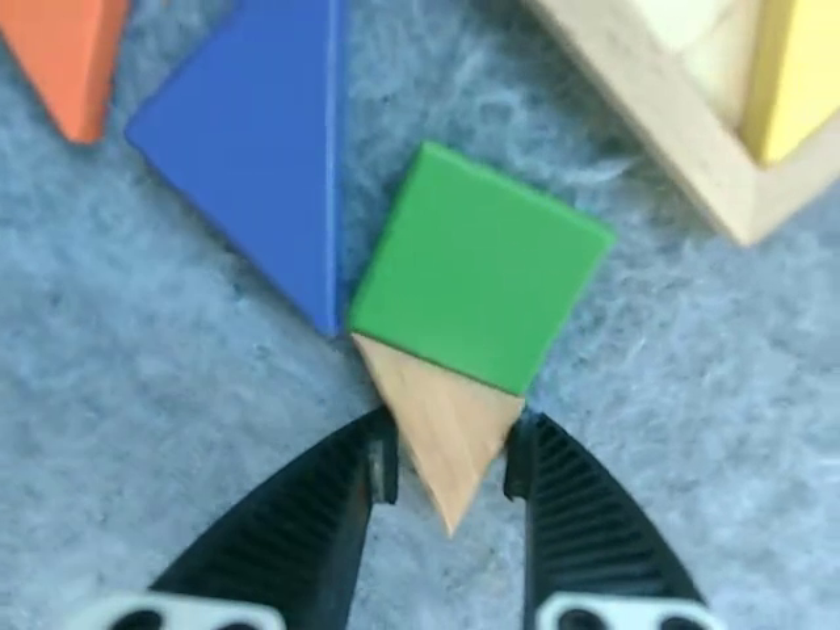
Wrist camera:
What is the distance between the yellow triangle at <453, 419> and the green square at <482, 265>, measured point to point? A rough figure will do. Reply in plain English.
Looks like 30 millimeters.
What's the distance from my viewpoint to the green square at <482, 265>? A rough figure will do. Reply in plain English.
That's 98 millimeters.
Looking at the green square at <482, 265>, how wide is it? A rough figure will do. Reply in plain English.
Close to 34 millimeters.
